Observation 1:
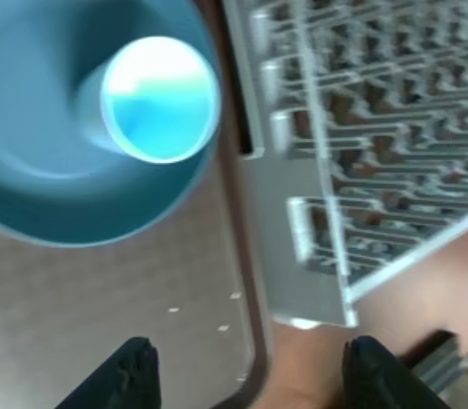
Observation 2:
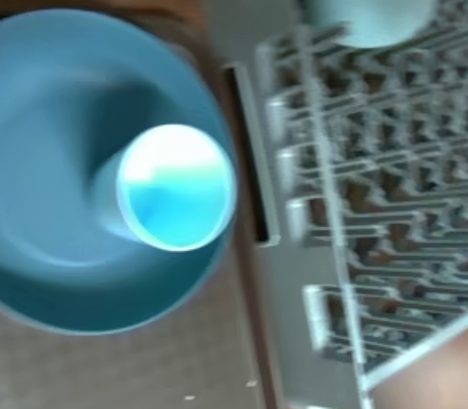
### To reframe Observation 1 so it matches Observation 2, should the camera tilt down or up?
up

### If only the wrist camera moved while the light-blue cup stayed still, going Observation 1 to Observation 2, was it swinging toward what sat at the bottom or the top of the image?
the top

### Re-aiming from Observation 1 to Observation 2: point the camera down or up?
up

